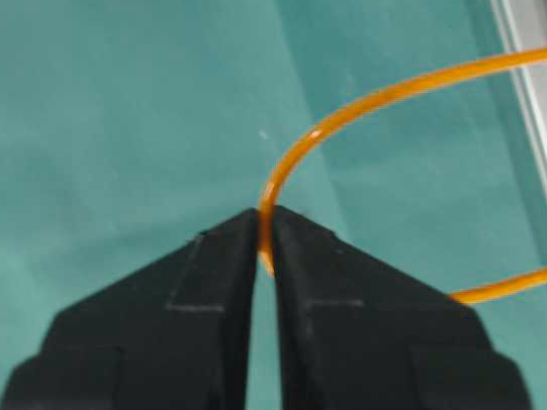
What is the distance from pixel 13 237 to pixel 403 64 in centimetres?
21.4

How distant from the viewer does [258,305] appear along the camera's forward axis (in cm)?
32.0

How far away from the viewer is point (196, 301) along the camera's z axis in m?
0.088

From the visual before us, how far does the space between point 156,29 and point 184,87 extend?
2.9 cm

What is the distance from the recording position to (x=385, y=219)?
30.0 centimetres

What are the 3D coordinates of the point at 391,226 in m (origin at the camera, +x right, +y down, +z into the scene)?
(0.054, 0.010, 0.300)

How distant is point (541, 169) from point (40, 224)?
239mm

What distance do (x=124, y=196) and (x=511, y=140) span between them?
181mm

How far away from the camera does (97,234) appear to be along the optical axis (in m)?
0.330

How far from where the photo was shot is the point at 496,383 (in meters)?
0.072

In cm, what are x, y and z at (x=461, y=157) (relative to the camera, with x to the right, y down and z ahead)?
(8.2, -2.1, 28.7)

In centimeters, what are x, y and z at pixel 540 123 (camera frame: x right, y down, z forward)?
(10.2, -3.1, 25.3)

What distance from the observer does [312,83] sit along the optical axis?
0.959ft

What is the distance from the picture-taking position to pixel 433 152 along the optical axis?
28.9cm

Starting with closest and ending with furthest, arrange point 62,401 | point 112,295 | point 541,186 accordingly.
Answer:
point 62,401 < point 112,295 < point 541,186

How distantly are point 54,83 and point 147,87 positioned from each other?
0.048 metres

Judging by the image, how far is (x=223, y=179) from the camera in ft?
1.018

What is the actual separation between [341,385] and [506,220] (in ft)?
0.782

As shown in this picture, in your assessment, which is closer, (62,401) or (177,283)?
(62,401)

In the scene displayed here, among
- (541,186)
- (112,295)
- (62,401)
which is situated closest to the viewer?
(62,401)

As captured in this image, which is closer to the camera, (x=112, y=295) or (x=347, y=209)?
(x=112, y=295)

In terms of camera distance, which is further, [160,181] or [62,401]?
[160,181]

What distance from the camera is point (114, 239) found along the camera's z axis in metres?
0.328
